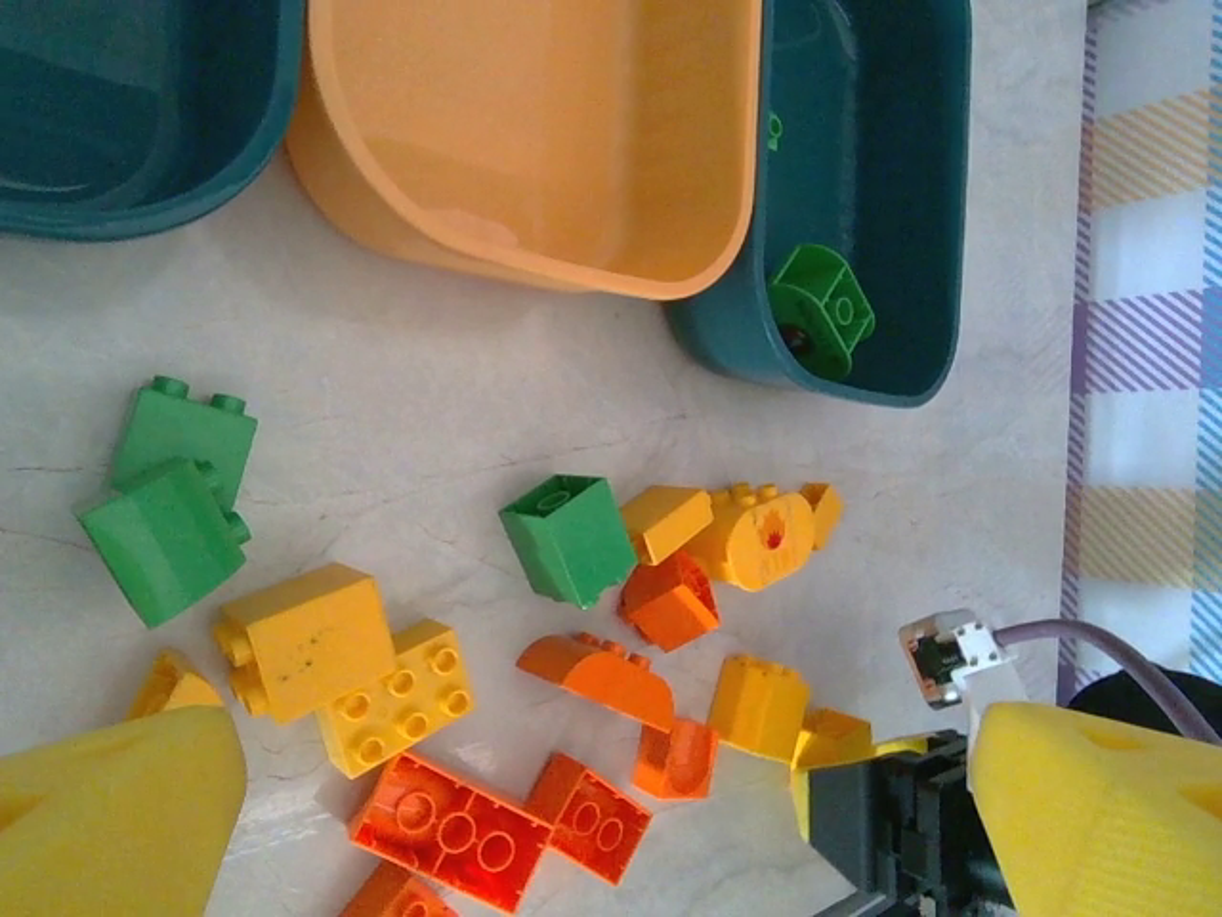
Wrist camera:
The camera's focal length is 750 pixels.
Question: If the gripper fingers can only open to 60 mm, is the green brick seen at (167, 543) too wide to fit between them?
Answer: no

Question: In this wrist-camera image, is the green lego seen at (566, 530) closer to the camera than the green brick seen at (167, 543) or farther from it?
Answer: farther

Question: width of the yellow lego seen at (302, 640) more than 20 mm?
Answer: yes

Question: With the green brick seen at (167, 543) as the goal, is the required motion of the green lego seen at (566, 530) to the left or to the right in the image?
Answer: left

